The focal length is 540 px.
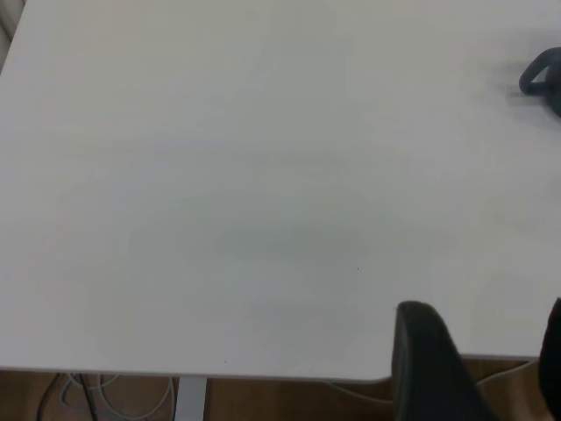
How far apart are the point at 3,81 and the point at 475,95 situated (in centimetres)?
50.3

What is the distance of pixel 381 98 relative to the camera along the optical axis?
1.879 feet

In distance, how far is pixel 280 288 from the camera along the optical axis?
18.74 inches

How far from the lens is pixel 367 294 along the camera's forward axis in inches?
18.67

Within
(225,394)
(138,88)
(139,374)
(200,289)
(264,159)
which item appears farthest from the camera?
(225,394)

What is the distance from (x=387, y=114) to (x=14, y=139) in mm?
380

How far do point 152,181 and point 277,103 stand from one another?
6.05 inches

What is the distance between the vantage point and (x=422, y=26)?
619mm

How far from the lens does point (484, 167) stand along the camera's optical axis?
535 millimetres

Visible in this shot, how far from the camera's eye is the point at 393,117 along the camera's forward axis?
1.844ft

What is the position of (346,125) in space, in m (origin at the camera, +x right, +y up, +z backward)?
(0.062, 0.095, -0.557)

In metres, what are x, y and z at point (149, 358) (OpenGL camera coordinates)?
(-0.113, -0.117, -0.447)

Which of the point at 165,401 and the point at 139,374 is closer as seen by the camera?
the point at 139,374

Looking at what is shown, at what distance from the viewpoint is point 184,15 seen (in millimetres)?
623

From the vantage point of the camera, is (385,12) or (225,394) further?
(225,394)

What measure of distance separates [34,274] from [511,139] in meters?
0.474

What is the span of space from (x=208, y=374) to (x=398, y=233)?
212mm

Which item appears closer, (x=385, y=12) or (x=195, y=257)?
(x=195, y=257)

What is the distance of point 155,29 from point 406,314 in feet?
1.889

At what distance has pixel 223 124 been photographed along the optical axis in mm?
556

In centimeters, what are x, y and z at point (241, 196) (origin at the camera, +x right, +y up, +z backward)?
(-4.3, 1.9, -51.7)

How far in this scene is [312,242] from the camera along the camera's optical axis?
0.496 metres

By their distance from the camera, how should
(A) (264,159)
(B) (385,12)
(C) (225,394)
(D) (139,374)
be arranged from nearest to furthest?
(D) (139,374) < (A) (264,159) < (B) (385,12) < (C) (225,394)
